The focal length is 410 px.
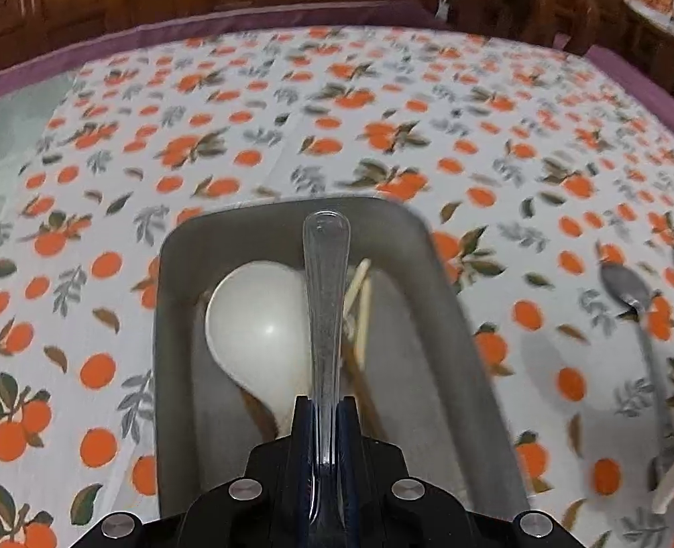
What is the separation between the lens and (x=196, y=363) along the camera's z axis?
192 mm

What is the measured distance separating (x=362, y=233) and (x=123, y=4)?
1.155 m

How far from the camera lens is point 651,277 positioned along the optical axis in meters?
0.258

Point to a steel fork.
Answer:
[325,320]

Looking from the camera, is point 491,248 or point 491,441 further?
point 491,248

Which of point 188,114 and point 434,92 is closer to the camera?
point 188,114

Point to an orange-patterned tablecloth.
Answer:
[394, 119]

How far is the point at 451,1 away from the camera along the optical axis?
2.995 ft

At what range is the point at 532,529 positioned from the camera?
0.203 feet

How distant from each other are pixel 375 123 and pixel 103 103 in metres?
0.292

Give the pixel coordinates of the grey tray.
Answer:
(455,320)

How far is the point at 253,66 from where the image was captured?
419 millimetres

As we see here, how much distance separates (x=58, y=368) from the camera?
18.6cm

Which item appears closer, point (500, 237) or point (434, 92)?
point (500, 237)

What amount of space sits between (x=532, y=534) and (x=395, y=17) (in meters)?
1.125

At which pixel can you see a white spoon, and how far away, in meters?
(260,320), 0.185 meters

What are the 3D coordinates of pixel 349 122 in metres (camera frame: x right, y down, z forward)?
(0.012, -0.132, 0.343)

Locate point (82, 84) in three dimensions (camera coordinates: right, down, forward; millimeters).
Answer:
(-318, -248, 410)

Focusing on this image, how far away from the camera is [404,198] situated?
0.929 ft

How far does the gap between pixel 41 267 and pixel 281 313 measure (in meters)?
0.181

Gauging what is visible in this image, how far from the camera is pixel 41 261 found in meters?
0.231
